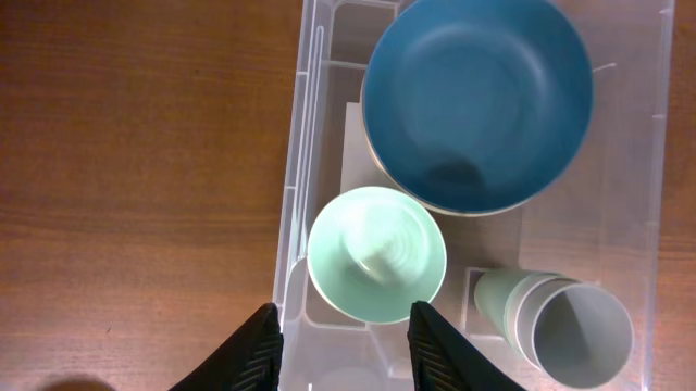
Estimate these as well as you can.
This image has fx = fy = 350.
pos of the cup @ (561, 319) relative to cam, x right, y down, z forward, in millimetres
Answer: (185, 108, 305)
